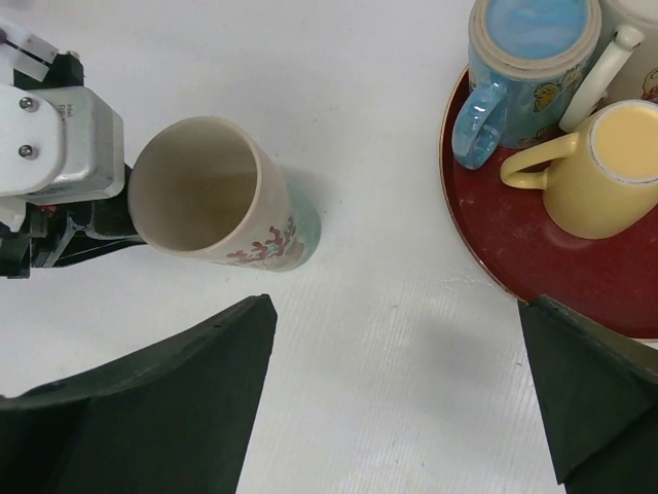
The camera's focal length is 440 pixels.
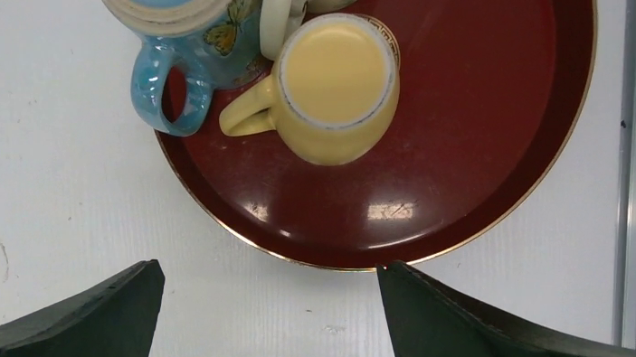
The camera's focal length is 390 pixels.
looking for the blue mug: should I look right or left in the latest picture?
left
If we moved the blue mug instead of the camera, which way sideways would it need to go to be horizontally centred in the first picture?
left
